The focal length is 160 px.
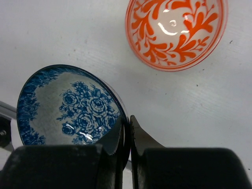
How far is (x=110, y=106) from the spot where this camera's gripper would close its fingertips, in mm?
25

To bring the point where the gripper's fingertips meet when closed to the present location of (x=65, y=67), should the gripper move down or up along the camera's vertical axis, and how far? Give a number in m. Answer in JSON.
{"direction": "up", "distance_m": 0.043}

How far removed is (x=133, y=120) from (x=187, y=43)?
15.0 centimetres

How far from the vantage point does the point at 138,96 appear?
0.282 meters

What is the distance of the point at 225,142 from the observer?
0.892ft

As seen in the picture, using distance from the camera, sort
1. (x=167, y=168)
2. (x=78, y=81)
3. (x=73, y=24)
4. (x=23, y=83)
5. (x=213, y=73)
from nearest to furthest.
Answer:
1. (x=167, y=168)
2. (x=78, y=81)
3. (x=213, y=73)
4. (x=73, y=24)
5. (x=23, y=83)

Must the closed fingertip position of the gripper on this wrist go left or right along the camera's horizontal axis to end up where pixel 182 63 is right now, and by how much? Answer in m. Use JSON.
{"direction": "right", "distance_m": 0.070}

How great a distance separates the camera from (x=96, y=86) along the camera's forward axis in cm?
16.0

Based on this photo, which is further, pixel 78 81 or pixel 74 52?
pixel 74 52

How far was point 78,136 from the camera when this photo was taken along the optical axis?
184 millimetres

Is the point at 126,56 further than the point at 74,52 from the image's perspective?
No

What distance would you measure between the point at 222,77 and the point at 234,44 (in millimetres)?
49

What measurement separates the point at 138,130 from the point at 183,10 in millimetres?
184

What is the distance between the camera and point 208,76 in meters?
0.241

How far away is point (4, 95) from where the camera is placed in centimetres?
36.5

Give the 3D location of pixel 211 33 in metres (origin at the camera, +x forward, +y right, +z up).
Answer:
(0.182, 0.098, 0.076)

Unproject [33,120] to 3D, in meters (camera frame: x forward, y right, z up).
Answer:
(0.163, -0.102, -0.025)

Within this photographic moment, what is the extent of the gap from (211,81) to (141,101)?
121 mm

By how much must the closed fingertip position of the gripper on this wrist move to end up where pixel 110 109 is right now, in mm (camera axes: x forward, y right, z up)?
(17, -19, 4)

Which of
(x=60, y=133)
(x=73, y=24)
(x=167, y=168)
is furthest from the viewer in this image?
(x=73, y=24)

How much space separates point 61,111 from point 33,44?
20.0 cm

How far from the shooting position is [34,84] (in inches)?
5.78

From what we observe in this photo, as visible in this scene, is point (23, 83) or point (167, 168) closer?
point (167, 168)

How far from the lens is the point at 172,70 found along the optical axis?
0.641 feet

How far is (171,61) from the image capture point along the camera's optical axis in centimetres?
20.8

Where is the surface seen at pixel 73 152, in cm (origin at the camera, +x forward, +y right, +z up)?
(3.3, -1.2, -1.2)

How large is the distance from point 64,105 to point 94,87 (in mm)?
45
